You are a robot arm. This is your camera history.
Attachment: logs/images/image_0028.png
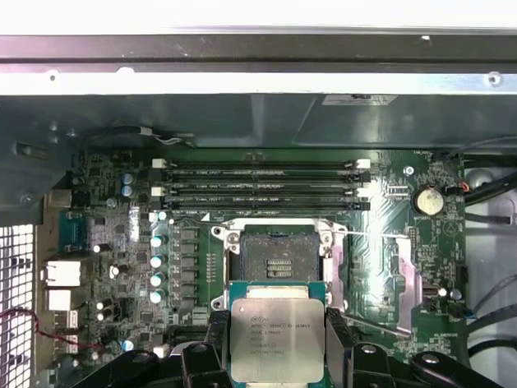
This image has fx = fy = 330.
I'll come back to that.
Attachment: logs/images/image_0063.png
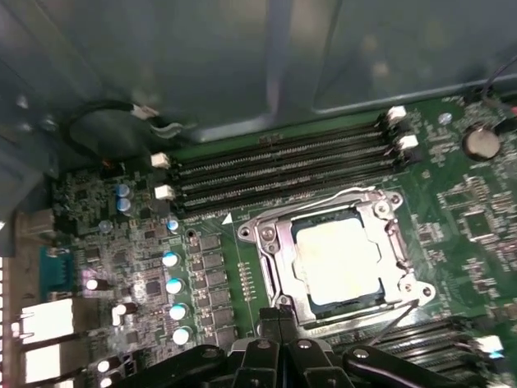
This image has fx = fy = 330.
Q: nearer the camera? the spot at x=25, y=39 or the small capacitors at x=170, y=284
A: The spot at x=25, y=39
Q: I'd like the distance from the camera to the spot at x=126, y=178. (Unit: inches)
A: 8.1 inches
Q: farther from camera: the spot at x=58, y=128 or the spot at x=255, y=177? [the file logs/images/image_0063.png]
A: The spot at x=255, y=177
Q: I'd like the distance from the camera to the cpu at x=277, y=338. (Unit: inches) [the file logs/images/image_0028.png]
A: 5.8 inches
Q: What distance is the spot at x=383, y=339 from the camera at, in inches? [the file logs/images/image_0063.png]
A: 6.9 inches
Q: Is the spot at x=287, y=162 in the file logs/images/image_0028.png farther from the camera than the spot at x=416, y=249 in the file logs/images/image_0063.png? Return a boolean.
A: True
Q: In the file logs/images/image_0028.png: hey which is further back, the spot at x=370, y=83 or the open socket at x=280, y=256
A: The open socket at x=280, y=256
